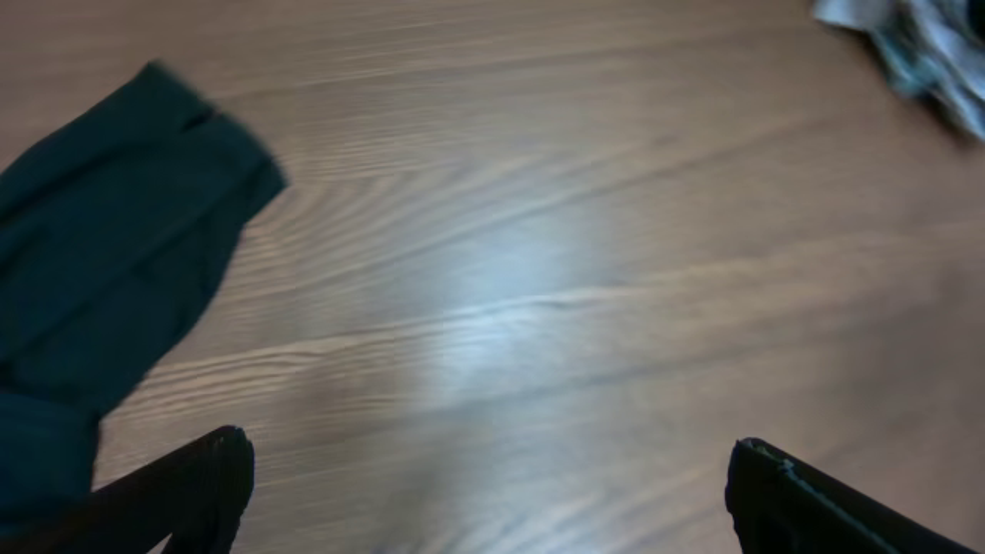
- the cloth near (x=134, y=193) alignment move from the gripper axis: left by 0.266 m / down by 0.033 m
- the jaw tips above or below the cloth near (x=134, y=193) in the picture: below
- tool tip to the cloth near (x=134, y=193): 0.392 m
